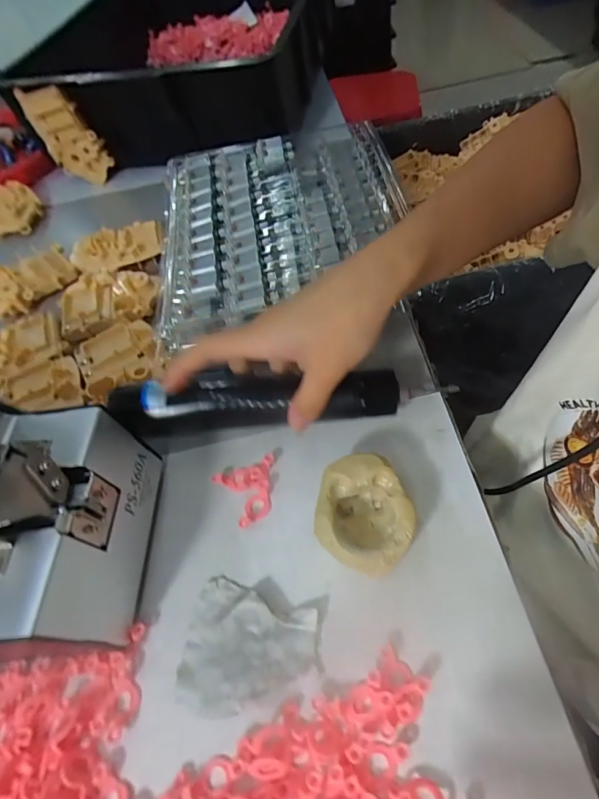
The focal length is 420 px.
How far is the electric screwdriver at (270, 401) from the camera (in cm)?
28.8
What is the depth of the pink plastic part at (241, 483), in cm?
28.9
